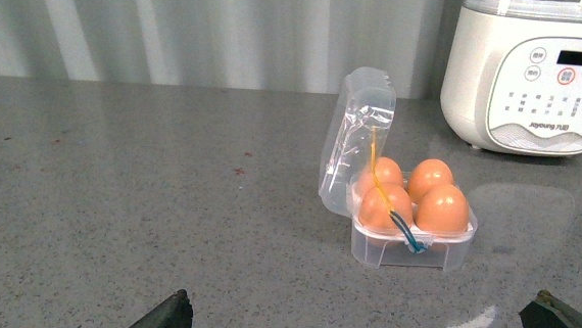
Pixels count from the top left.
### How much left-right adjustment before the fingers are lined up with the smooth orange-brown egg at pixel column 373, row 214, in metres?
Right 0.03 m

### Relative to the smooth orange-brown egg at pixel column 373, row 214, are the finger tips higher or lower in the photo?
Lower

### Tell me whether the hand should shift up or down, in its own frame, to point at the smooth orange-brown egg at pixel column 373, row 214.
Down

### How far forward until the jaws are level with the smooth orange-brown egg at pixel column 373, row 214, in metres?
Roughly 0.20 m

